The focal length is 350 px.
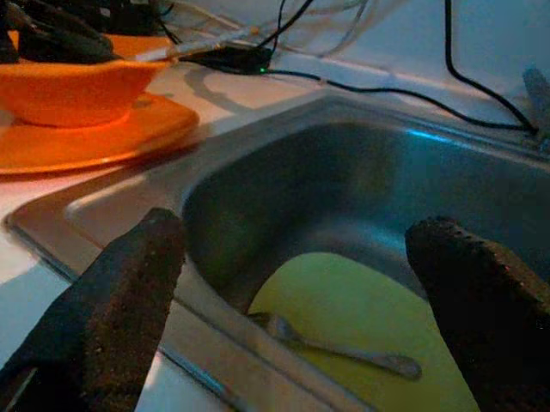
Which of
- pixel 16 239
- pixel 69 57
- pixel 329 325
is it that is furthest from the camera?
pixel 329 325

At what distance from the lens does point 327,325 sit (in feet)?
1.10

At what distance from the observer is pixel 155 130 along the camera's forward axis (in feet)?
0.94

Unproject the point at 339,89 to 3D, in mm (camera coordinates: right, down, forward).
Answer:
(97, -170, 521)

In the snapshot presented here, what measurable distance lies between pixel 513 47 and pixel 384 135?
176mm

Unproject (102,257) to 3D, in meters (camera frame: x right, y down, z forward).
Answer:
(-0.036, 0.012, 0.071)

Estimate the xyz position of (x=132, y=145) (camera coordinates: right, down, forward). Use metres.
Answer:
(-0.110, -0.043, 0.263)

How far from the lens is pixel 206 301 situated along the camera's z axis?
0.15 m

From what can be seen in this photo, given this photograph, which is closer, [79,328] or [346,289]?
[79,328]

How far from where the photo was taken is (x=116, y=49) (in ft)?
1.16

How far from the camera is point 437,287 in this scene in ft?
0.29

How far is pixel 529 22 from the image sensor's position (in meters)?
0.38

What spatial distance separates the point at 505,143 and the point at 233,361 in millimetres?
401

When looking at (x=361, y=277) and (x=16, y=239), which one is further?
(x=361, y=277)

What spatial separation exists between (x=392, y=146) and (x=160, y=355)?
37.4cm

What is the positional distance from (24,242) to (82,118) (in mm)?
144

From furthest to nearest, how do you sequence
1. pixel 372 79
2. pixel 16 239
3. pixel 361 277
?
1. pixel 372 79
2. pixel 361 277
3. pixel 16 239

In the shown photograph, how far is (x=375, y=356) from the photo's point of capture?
311mm

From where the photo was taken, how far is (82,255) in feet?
0.55

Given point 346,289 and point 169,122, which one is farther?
point 346,289

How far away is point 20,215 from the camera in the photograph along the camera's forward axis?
18.7 centimetres

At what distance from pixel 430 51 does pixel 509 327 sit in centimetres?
47.6

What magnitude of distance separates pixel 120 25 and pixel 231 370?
0.67 meters
